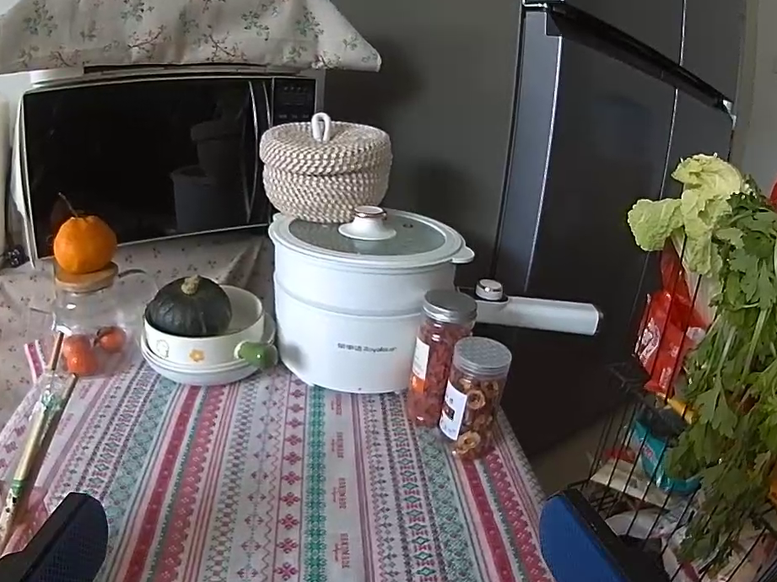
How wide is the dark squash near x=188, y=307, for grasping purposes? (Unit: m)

It's about 0.073 meters across.

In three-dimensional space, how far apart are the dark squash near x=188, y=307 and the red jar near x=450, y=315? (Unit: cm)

It comes to 30.1 centimeters.

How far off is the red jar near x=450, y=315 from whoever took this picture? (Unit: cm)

Estimated at 51.8 centimeters.

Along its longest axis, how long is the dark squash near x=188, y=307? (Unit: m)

Probably 0.104 meters.

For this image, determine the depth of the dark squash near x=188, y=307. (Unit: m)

It's 0.600 meters away.

